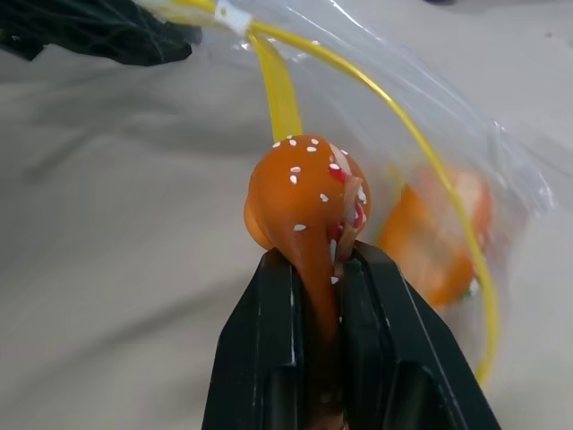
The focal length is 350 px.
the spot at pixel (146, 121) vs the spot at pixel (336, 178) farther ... the spot at pixel (146, 121)
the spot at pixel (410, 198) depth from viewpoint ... 18.4 cm
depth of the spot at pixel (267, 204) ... 7.5 cm
